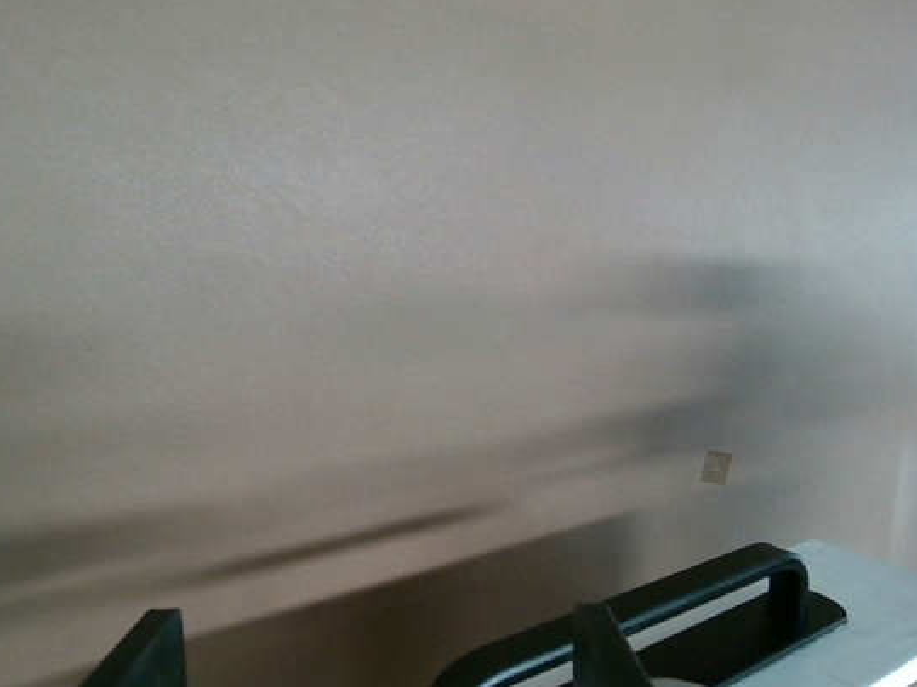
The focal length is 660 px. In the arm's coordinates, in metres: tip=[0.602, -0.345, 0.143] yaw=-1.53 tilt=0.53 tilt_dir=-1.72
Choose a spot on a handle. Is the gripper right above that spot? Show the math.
Handle: at (529, 652)
Spot straight below the gripper: (232, 461)
Error right in the image ≈ 0.052 m
Error up in the image ≈ -0.031 m
Image right, in the arm's axes = (cos(yaw), sin(yaw)) = (cos(-1.53), sin(-1.53)) = (0.041, -0.999)
Image up, in the arm's axes = (-sin(yaw), cos(yaw)) = (0.999, 0.041)
Move = error right × image right + error up × image up = 0.052 × (0.041, -0.999) + (-0.031) × (0.999, 0.041) = (-0.029, -0.053) m
Target = tip + move = (0.602, -0.345) + (-0.029, -0.053) = (0.573, -0.398) m
Distance to move = √((-0.029)² + (-0.053)²) = 0.060 m
Lined up (within 0.02 m)? 0.060 ≥ 0.02, so no
